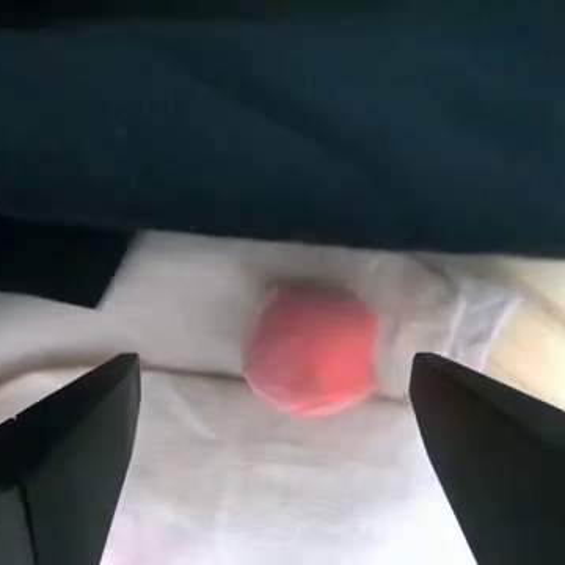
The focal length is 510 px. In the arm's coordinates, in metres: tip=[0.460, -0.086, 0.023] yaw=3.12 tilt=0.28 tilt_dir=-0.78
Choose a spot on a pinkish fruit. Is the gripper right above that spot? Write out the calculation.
Pinkish fruit: pixel (314, 346)
Spot straight below the gripper: (288, 367)
Gap right in the image ≈ 0.006 m
Gap up in the image ≈ 0.005 m
Image right, in the arm's axes = (cos(yaw), sin(yaw)) = (cos(3.12), sin(3.12)) = (-1.000, 0.022)
Image up, in the arm's axes = (-sin(yaw), cos(yaw)) = (-0.022, -1.000)
Move = gap right × image right + gap up × image up = 0.006 × (-1.000, 0.022) + 0.005 × (-0.022, -1.000) = (-0.006, -0.005) m
New position = tip + move = (0.460, -0.086) + (-0.006, -0.005) = (0.454, -0.091) m
Distance to move = √((-0.006)² + (-0.005)²) = 0.008 m
Lined up (within 0.02 m)? 0.008 < 0.02, so yes
